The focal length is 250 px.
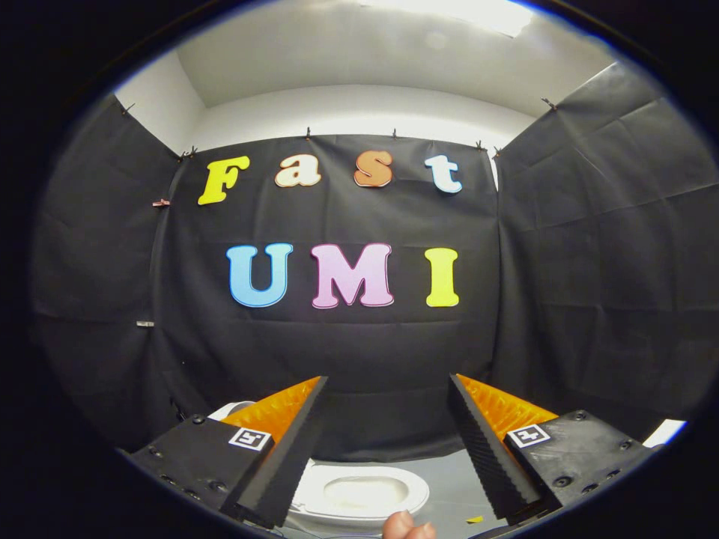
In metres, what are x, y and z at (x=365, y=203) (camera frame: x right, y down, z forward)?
(0.020, -0.356, 1.113)

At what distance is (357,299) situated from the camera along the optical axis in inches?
39.90

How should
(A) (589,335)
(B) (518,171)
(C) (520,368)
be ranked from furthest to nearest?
1. (B) (518,171)
2. (C) (520,368)
3. (A) (589,335)

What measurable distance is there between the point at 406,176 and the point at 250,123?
3.640ft

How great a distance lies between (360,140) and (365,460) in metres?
1.95

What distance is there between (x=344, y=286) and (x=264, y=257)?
0.38 meters

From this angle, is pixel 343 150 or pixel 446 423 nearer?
pixel 446 423

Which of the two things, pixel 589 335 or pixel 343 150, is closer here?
pixel 589 335

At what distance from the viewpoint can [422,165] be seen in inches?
46.70

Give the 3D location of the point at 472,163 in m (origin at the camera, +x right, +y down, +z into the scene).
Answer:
(0.654, -0.744, 1.231)

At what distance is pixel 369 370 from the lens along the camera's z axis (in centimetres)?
95.1

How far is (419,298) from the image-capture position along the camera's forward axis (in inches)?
40.87

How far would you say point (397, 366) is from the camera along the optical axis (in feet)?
3.17

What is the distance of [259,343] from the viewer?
3.051 feet

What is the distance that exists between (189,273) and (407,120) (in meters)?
1.58

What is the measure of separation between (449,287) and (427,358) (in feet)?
1.27

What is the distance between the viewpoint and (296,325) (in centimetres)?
96.2

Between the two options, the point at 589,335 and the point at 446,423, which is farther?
the point at 446,423

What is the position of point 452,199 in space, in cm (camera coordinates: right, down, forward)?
(47.5, -42.6, 116.7)

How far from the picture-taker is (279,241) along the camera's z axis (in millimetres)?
1033

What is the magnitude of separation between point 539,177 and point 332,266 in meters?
1.11

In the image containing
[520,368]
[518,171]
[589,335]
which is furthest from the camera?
[518,171]

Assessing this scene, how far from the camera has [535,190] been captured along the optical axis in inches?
36.36
